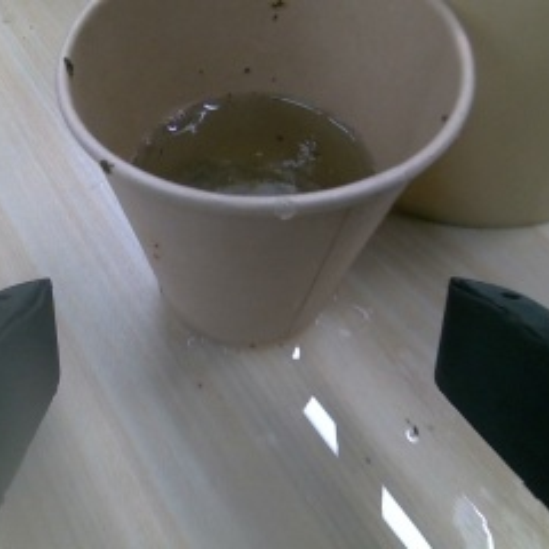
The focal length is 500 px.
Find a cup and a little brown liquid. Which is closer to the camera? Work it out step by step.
Cup: at (369, 58), depth ≈ 11.2 cm
Little brown liquid: at (252, 142), depth ≈ 13.4 cm
Compare the depths: 11.2 < 13.4
Answer: cup
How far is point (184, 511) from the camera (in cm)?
12.5
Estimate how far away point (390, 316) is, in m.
0.150
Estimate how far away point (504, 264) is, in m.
0.157
